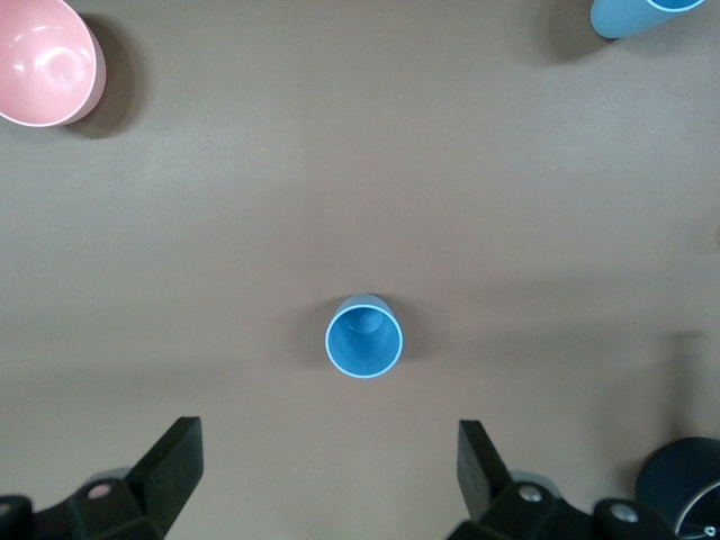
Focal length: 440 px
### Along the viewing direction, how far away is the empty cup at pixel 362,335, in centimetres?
It's roughly 54.0 cm from the lens.

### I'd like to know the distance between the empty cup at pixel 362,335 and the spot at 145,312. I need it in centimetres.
Close to 27.5 cm.

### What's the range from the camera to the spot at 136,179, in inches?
Its depth is about 20.4 in.

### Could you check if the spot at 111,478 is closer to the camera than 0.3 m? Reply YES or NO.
YES.

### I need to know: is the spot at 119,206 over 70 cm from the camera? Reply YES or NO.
NO.

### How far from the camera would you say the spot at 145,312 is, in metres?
I'd say 0.545 m.

